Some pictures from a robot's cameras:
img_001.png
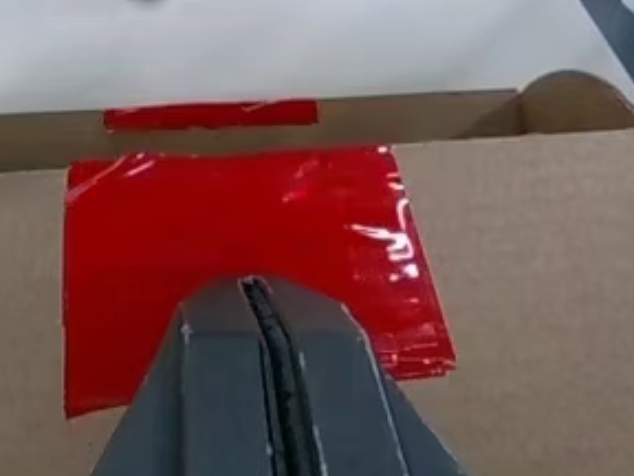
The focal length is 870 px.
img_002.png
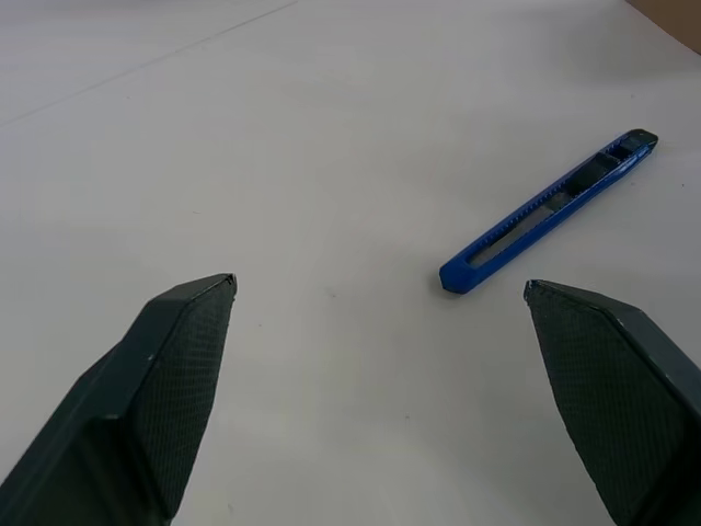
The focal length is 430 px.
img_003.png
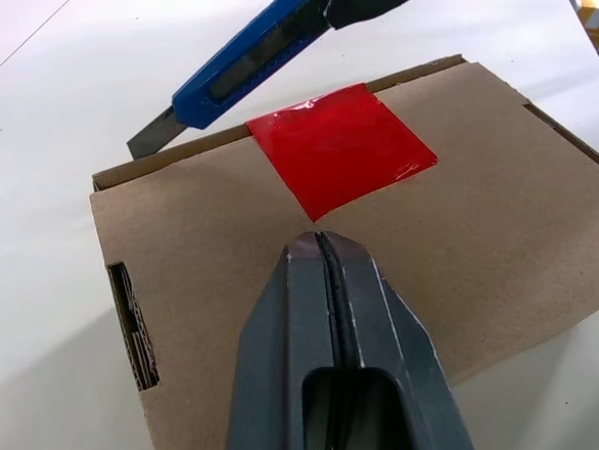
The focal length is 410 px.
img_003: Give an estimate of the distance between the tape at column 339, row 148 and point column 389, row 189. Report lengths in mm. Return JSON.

{"value_mm": 24}

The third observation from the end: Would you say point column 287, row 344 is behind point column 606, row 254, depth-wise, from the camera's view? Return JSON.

{"value": false}

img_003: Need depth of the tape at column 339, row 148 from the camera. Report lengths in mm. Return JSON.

{"value_mm": 133}

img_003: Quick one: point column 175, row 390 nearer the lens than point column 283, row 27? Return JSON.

{"value": true}

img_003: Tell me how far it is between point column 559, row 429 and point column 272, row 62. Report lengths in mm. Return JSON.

{"value_mm": 153}

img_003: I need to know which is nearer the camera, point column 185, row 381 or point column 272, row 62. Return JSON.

{"value": "point column 185, row 381"}

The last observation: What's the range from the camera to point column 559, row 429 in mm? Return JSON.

{"value_mm": 136}

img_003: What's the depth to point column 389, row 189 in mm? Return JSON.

{"value_mm": 120}

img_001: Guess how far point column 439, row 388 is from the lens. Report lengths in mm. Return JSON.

{"value_mm": 105}

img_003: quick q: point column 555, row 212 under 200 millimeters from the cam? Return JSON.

{"value": true}

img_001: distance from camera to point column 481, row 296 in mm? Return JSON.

{"value_mm": 115}

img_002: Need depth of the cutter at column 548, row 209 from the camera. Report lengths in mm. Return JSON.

{"value_mm": 175}

